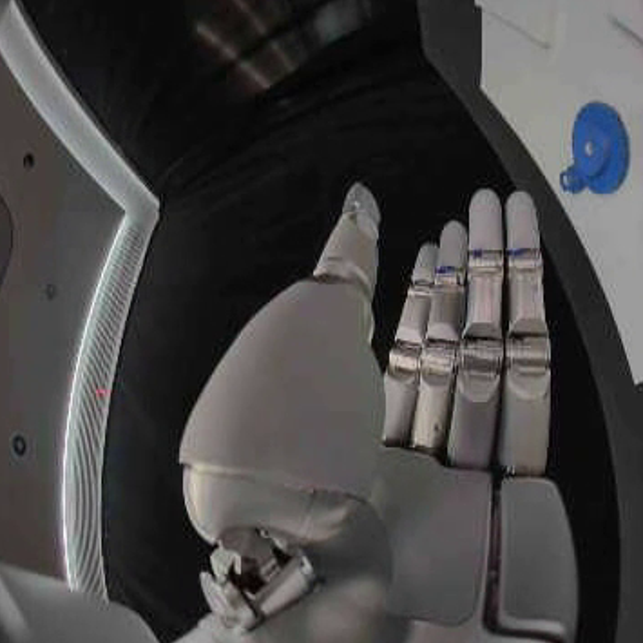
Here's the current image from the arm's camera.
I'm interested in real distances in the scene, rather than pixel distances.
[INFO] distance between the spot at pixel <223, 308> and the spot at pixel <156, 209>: 1.07 meters.
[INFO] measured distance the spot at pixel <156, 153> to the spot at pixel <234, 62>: 0.72 meters.
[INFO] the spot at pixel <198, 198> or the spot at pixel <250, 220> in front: The spot at pixel <250, 220>.
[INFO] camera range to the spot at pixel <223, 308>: 0.96 meters.
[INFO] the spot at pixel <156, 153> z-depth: 1.22 meters.
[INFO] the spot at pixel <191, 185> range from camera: 1.37 meters.
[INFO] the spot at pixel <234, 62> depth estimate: 0.86 meters.
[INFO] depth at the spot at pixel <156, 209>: 1.46 meters.
